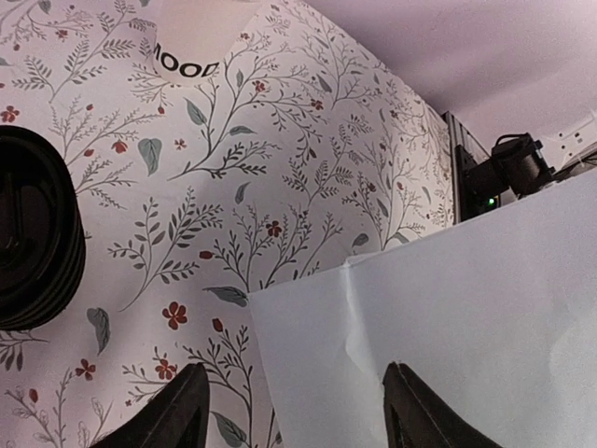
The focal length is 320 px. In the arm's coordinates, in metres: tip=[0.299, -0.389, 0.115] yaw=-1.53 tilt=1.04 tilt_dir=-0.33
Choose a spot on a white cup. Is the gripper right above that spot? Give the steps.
White cup: pixel (198, 30)
Spot straight below the gripper: (202, 373)
Offset right in the picture ≈ -0.060 m
Offset up in the picture ≈ 0.227 m
Picture right, in the arm's axes = (cos(yaw), sin(yaw)) = (cos(-1.53), sin(-1.53)) = (0.041, -0.999)
Picture up, in the arm's axes = (-sin(yaw), cos(yaw)) = (0.999, 0.041)
Move = offset right · picture right + offset up · picture up = -0.060 · (0.041, -0.999) + 0.227 · (0.999, 0.041) = (0.224, 0.069) m
Goal = tip + move = (0.299, -0.389) + (0.224, 0.069) = (0.523, -0.320) m
Length of the move = √(0.224² + 0.069²) = 0.234 m
Lined up (within 0.02 m)? 0.234 ≥ 0.02, so no
